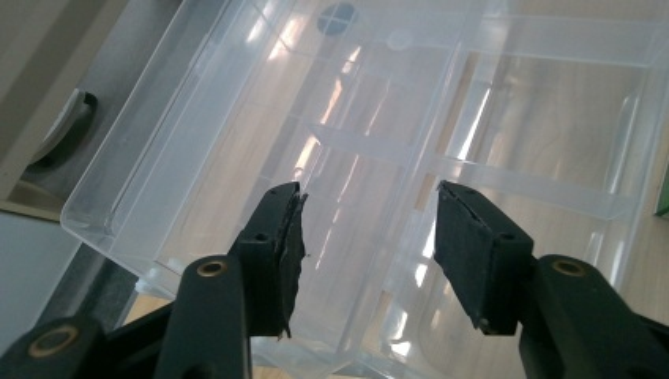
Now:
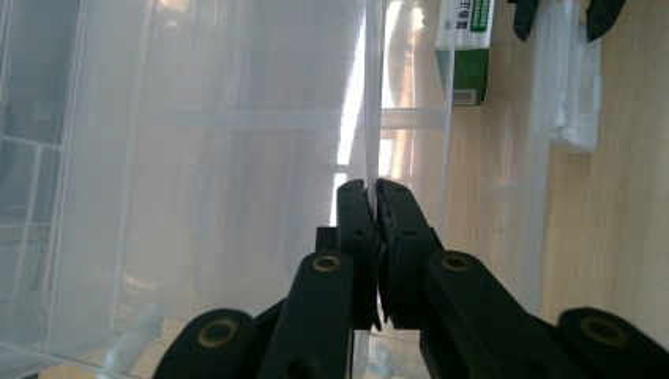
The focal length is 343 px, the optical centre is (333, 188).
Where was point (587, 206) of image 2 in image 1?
out of view
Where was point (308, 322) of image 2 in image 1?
on the gripper
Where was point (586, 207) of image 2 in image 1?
out of view
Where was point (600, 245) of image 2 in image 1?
out of view
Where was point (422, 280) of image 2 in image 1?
on the gripper
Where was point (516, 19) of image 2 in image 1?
moved
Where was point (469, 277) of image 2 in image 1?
on the gripper
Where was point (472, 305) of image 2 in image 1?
on the gripper
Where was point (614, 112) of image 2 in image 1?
out of view
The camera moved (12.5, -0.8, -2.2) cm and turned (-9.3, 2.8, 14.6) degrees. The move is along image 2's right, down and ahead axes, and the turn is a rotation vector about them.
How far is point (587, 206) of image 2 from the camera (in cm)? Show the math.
Same point in image 1: out of view, so can't triangulate
Estimated depth ≈ 23.2 cm
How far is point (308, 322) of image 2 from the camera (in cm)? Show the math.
Same point in image 1: it moves with the camera, so can't triangulate
Estimated depth ≈ 5.7 cm
